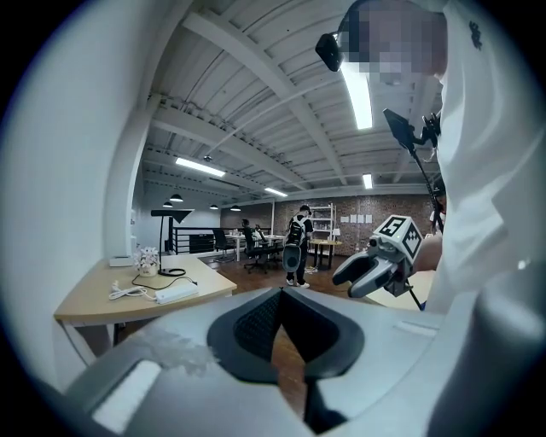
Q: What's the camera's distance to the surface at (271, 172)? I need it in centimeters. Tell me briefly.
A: The camera is separated from the surface at (271, 172) by 339.6 centimeters.
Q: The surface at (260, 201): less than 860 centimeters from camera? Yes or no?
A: yes
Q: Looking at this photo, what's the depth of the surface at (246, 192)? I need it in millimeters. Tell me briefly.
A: The surface at (246, 192) has a depth from the camera of 4982 millimeters.
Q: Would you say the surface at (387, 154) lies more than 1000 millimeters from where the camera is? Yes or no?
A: yes
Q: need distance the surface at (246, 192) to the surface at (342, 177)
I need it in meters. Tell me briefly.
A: The distance from the surface at (246, 192) to the surface at (342, 177) is 3.459 meters.
